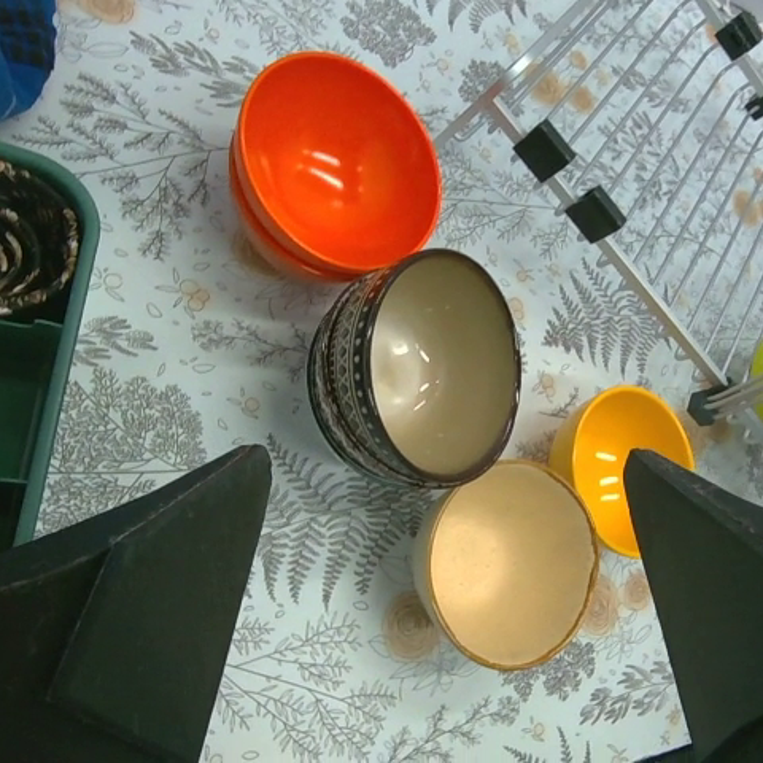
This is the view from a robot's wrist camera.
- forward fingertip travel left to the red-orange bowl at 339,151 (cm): 23.0
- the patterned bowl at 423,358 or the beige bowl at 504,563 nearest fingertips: patterned bowl
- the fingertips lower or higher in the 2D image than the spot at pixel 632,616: higher
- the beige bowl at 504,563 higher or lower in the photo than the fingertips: lower
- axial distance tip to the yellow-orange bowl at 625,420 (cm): 17.9
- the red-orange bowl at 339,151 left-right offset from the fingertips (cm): left: 6.1
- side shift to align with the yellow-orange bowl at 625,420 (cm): right: 12.1
